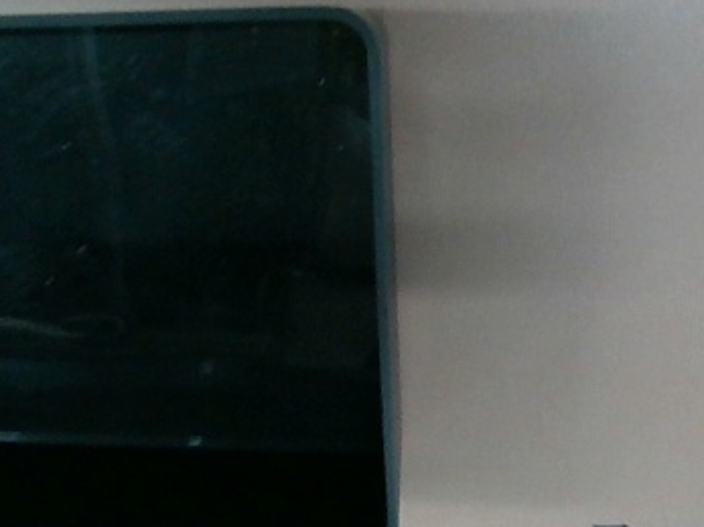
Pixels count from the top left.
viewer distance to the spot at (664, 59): 12.7 in
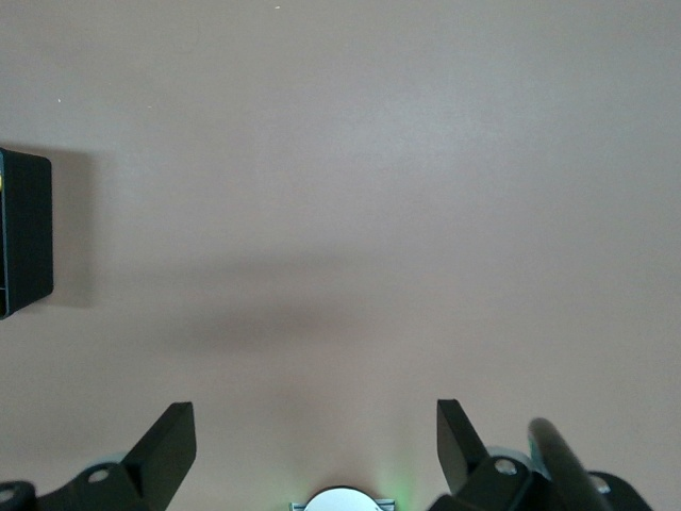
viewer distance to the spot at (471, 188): 24.8 in
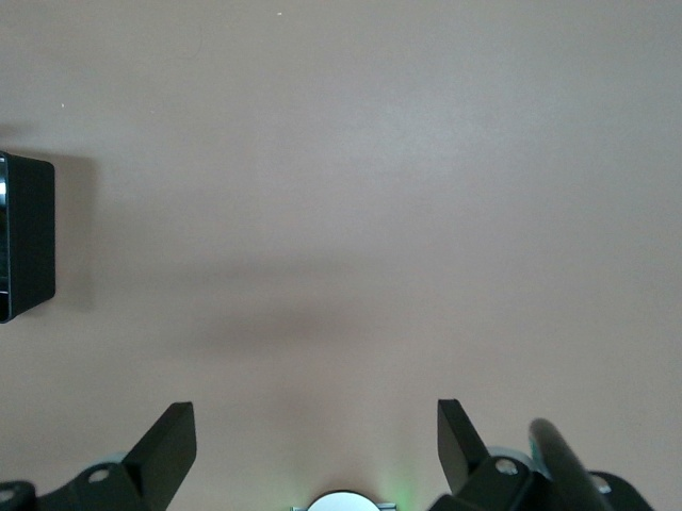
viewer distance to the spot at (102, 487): 3.9 in
